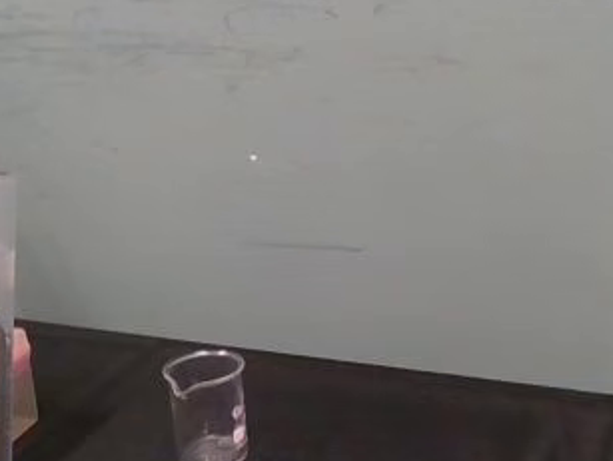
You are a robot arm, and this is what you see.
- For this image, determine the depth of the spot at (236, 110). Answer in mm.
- About 774 mm.
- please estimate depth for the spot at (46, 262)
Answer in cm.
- Roughly 92.1 cm from the viewpoint.
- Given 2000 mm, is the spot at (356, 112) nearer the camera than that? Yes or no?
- yes
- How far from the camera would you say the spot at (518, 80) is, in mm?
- Around 671 mm.
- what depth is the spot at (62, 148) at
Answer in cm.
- 86.1 cm, roughly.
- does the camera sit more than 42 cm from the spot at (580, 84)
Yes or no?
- yes
